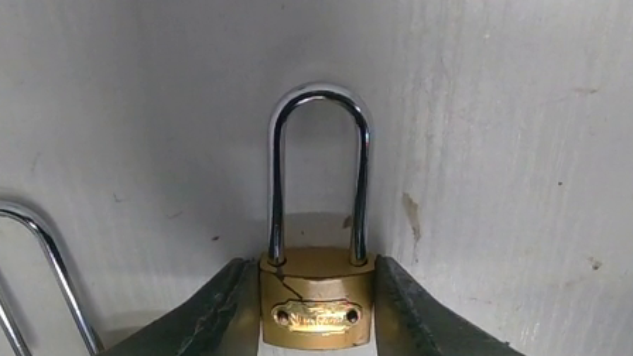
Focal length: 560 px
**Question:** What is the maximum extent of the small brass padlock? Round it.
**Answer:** 7 centimetres

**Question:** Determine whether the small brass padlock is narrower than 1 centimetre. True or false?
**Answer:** false

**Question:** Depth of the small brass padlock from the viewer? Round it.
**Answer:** 14 centimetres

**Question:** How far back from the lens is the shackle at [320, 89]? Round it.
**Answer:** 12 centimetres

